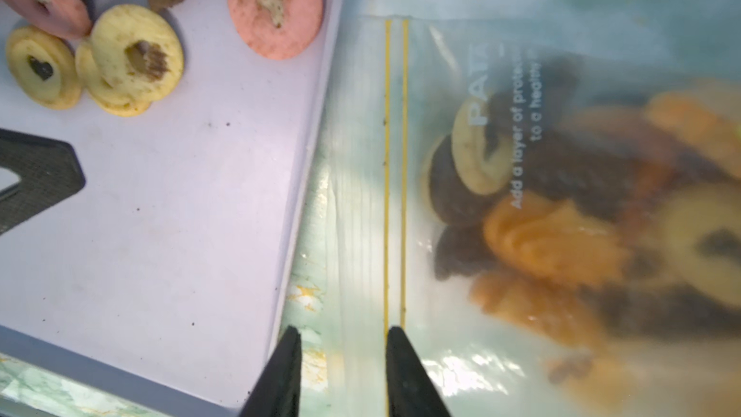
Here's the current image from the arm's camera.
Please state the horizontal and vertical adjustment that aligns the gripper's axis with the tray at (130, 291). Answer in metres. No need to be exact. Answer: It's 0.12 m left and 0.05 m down.
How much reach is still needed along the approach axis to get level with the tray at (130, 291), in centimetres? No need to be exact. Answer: 7 cm forward.
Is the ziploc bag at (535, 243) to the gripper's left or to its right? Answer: From what I can see, right.
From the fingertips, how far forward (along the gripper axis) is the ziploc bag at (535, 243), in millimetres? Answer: Roughly 15 mm ahead of the tips.
